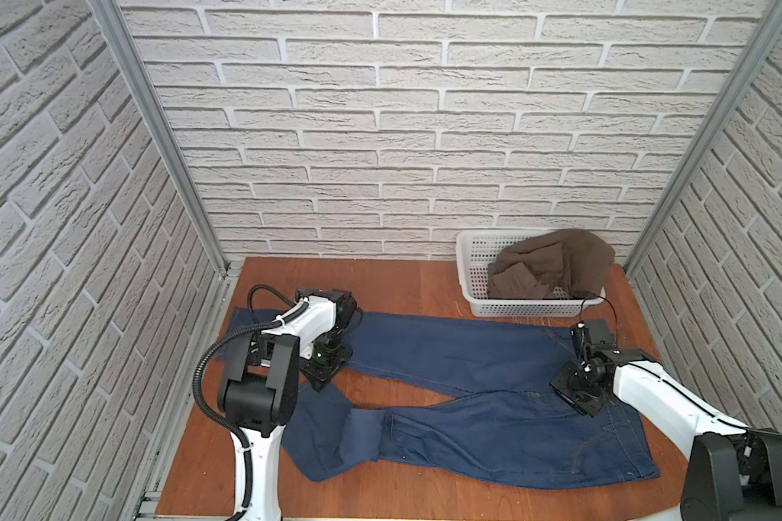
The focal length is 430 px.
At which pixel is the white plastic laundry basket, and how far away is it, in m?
(477, 250), 1.231 m
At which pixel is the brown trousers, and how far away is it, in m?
(562, 263), 1.130 m
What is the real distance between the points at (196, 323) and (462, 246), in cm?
74.7
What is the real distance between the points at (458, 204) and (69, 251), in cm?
83.7
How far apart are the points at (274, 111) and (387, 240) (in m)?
0.440
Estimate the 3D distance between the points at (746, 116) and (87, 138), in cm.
125.4
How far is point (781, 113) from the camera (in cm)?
78.6
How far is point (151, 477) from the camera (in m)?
0.900
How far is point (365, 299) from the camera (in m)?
1.219
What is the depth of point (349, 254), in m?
1.255
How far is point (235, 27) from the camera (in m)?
0.806
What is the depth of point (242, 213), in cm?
113.9
